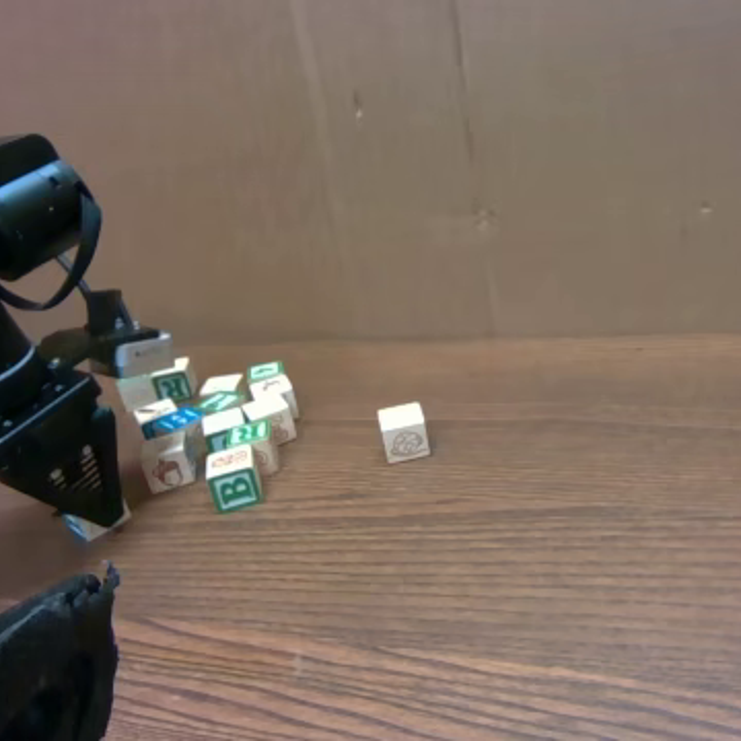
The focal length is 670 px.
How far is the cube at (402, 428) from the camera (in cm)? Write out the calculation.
Actual size ≈ 3.8 cm
Opposite edges: (398, 405), (409, 458)
Apparent size = √((409 - 398)² + (458 - 405)²) = 54 px
Distance = focal length · actual size / apparent size = 670 · 3.8 / 54 = 47.1 cm
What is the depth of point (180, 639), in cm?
34.6
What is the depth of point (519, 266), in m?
0.619
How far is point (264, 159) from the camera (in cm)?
64.0
